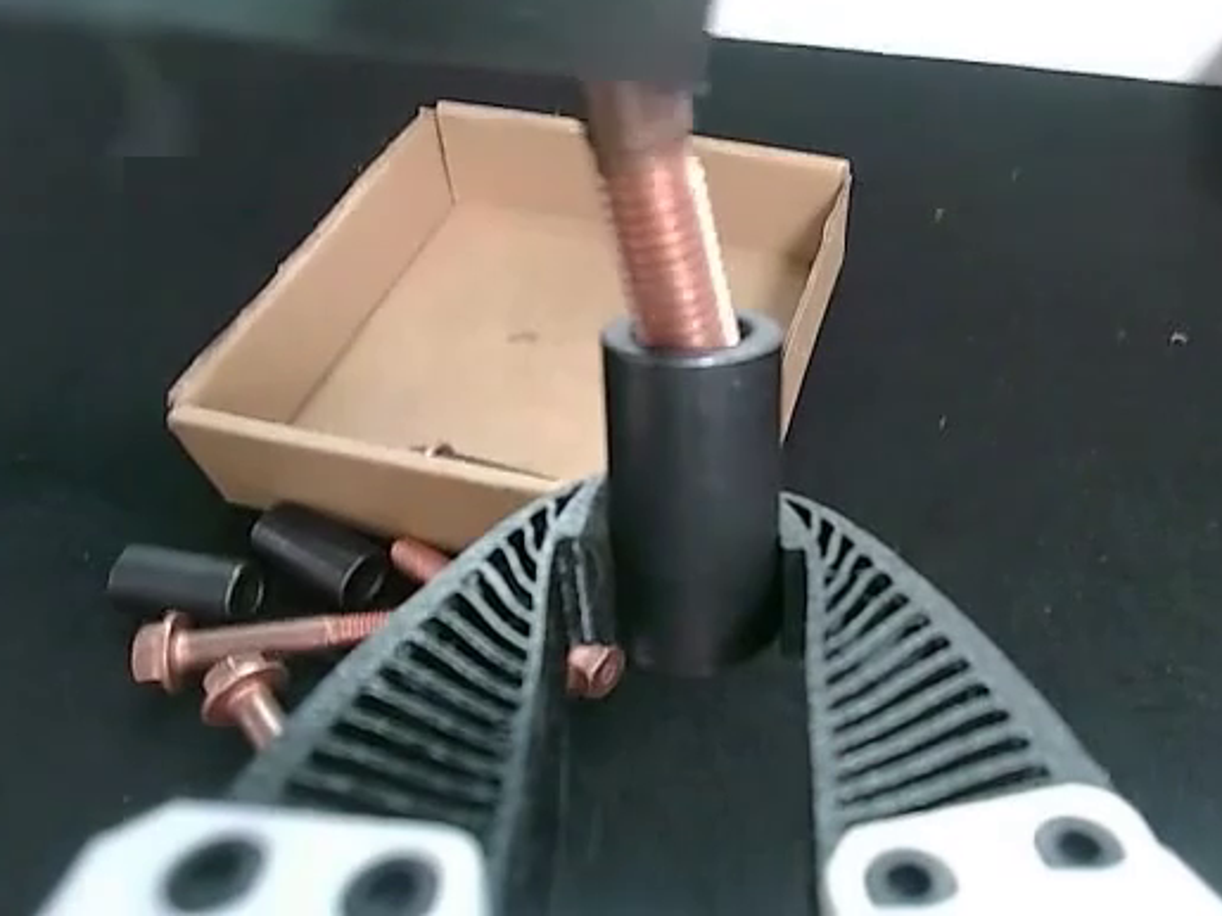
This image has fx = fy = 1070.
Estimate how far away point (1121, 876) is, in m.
0.07
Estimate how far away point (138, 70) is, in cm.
51.7
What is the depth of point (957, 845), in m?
0.08
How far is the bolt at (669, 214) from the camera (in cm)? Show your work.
Physical span ≈ 1.0 cm
Endpoints: (612, 226), (709, 206)
Span in pixels = √((709 − 612)² + (226 − 206)²) = 99 px
Distance from the camera = focal length × physical span / span in pixels = 1070 × 1.0 / 99 = 10.8 cm
